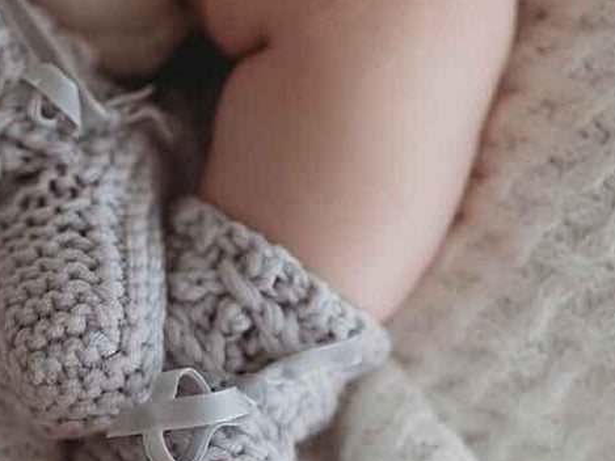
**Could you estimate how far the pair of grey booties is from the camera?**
42.7 centimetres

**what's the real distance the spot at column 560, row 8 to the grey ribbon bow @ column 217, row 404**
12.7 centimetres

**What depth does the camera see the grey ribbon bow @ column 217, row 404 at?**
41.9 centimetres

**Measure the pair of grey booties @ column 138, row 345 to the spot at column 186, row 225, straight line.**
3.7 centimetres

